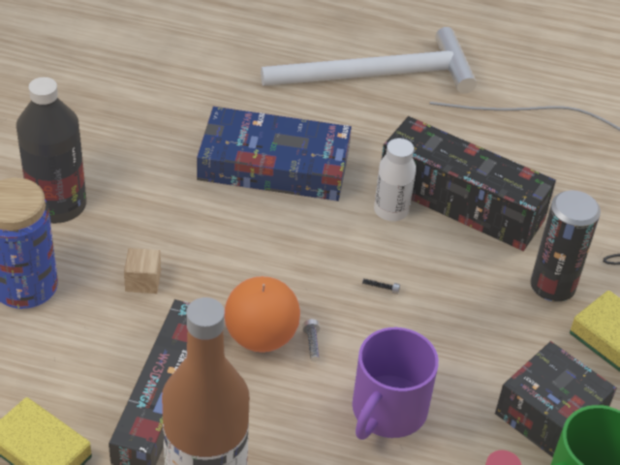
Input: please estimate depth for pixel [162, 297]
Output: 4.6 feet.
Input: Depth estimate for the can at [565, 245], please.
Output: 4.5 feet.
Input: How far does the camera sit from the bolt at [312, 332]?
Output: 4.5 feet.
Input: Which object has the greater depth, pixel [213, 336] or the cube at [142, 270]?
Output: The cube at [142, 270].
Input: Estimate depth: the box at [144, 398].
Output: 4.2 feet.
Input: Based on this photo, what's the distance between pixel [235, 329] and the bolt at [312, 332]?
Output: 0.3 feet.
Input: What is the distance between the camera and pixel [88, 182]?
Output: 5.0 feet.
